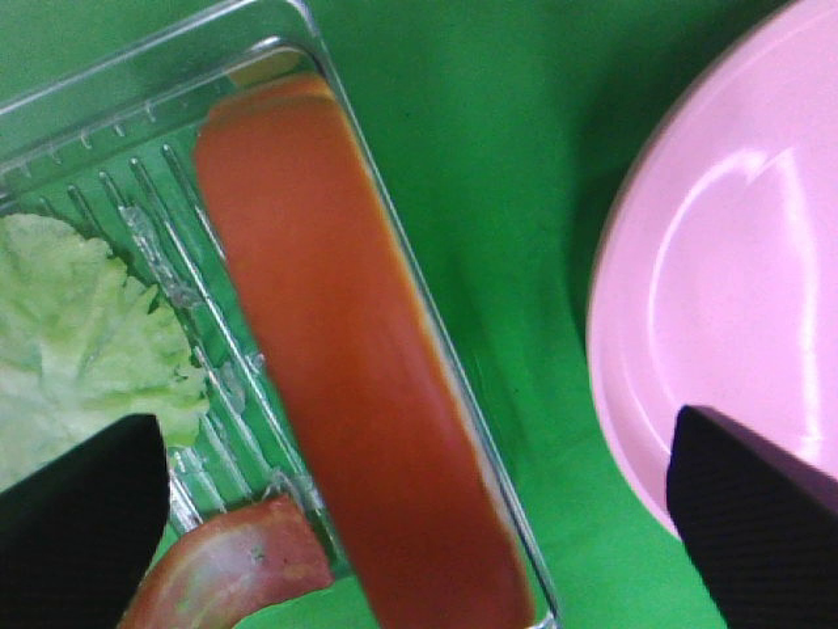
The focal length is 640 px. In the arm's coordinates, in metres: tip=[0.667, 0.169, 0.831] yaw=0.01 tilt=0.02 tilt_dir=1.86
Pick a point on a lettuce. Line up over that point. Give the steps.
Lettuce: at (94, 350)
Going straight down, the gripper lands at: (413, 284)
Error right in the picture ≈ -0.099 m
Error up in the picture ≈ -0.019 m
Picture right, in the arm's axes = (cos(yaw), sin(yaw)) = (cos(0.01), sin(0.01)) = (1.000, 0.010)
Picture up, in the arm's axes = (-sin(yaw), cos(yaw)) = (-0.010, 1.000)
Move = error right · picture right + error up · picture up = -0.099 · (1.000, 0.010) + (-0.019) · (-0.010, 1.000) = (-0.099, -0.020) m
Target = tip + move = (0.667, 0.169) + (-0.099, -0.020) = (0.568, 0.149) m
Distance to move = √((-0.099)² + (-0.020)²) = 0.101 m
Lined up already (within 0.02 m)? 0.101 ≥ 0.02, so no
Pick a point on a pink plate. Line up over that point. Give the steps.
Pink plate: at (714, 313)
Going straight down, the gripper lands at: (413, 284)
Error right in the picture ≈ 0.096 m
Error up in the picture ≈ -0.005 m
Picture right, in the arm's axes = (cos(yaw), sin(yaw)) = (cos(0.01), sin(0.01)) = (1.000, 0.010)
Picture up, in the arm's axes = (-sin(yaw), cos(yaw)) = (-0.010, 1.000)
Move = error right · picture right + error up · picture up = 0.096 · (1.000, 0.010) + (-0.005) · (-0.010, 1.000) = (0.096, -0.004) m
Target = tip + move = (0.667, 0.169) + (0.096, -0.004) = (0.763, 0.165) m
Distance to move = √(0.096² + (-0.004)²) = 0.096 m
Lined up already (within 0.02 m)? 0.096 ≥ 0.02, so no
